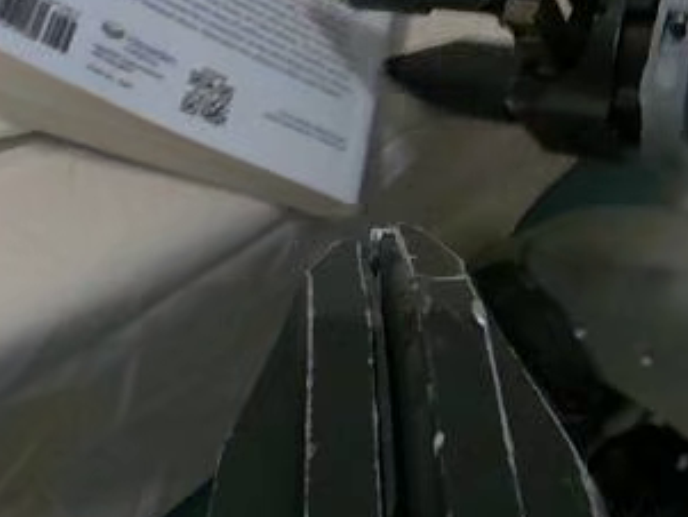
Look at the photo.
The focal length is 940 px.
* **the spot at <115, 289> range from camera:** 26.3 centimeters
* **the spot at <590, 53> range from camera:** 23.1 centimeters
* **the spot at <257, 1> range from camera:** 29.7 centimeters
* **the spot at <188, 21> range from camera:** 28.3 centimeters
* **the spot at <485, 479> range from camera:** 7.2 centimeters
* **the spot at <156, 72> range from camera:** 27.5 centimeters
